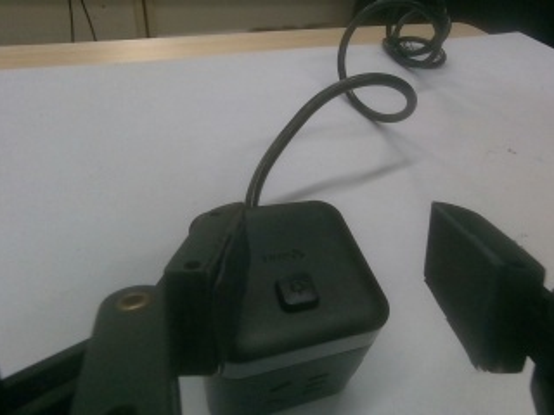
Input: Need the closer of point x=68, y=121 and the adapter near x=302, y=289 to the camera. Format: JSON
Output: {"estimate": "adapter near x=302, y=289"}
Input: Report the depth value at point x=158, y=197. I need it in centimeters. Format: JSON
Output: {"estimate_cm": 22.8}
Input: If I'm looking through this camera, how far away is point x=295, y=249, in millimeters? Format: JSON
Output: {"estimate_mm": 134}
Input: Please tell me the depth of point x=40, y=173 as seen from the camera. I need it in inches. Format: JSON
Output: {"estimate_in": 9.1}
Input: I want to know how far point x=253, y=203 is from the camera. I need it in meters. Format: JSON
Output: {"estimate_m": 0.198}
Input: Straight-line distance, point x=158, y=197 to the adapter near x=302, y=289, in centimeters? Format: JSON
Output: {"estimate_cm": 13.7}
